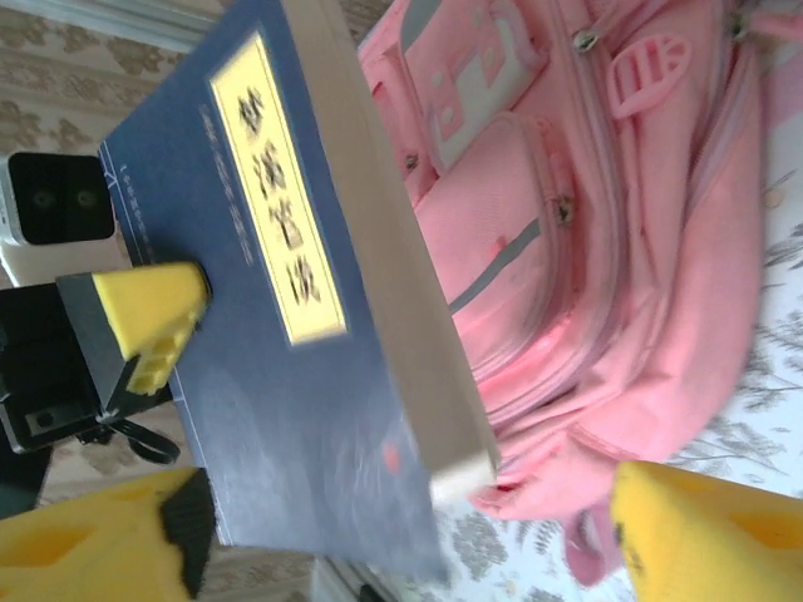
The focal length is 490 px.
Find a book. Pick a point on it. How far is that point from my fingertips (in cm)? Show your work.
Where the fingertips would meet: at (411, 487), depth ≈ 9.3 cm
Book: at (324, 389), depth ≈ 15.3 cm
Ahead = object depth - fingertip depth = 15.3 - 9.3 = 6.0 cm
Right of the fingertips ≈ -2.6 cm
Down from the fingertips ≈ -0.8 cm
Distance = sqrt(ahead^2 + right^2 + down^2) = sqrt(6.0^2 + (-2.6)^2 + (-0.8)^2) = 6.6 cm
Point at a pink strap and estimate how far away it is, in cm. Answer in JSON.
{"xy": [592, 546], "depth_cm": 29.5}
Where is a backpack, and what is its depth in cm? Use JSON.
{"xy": [575, 138], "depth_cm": 25.5}
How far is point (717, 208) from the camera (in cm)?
21.8
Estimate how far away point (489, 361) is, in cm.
29.9
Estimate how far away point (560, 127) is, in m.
0.26
